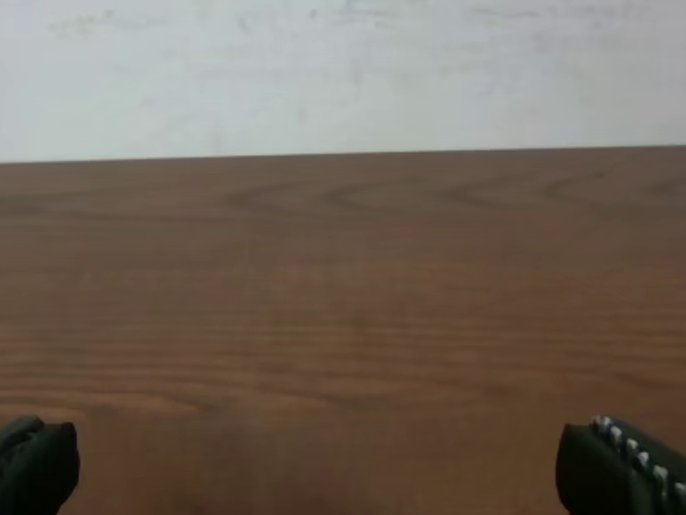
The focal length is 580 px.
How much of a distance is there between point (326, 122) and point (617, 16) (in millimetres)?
307

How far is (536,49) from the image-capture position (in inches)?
23.01

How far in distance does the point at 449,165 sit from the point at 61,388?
418 mm

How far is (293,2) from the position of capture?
1.763 feet

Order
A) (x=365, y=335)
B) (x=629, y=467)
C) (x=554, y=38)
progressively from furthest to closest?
(x=554, y=38), (x=365, y=335), (x=629, y=467)

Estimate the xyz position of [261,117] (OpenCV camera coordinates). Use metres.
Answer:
(-0.084, -0.144, 0.592)

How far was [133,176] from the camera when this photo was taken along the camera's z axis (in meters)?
0.56

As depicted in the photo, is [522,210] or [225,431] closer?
[225,431]

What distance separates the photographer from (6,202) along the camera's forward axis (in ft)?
1.70

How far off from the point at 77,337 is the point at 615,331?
347mm

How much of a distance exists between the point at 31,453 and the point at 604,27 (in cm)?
63.5

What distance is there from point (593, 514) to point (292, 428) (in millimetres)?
228

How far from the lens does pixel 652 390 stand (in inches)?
13.33

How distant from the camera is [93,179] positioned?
0.56m

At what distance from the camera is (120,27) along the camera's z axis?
0.53 m

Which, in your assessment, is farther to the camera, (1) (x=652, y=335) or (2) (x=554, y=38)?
(2) (x=554, y=38)

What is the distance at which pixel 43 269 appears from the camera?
16.89 inches

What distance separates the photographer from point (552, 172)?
0.58 metres

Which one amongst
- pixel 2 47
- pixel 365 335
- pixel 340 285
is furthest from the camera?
pixel 2 47

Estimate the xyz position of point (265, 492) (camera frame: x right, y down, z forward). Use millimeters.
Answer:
(-37, 112, 277)

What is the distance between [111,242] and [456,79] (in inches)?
14.57

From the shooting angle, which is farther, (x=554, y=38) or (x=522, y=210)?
(x=554, y=38)

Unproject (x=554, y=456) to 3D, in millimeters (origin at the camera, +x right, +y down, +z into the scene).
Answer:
(107, 101, 299)
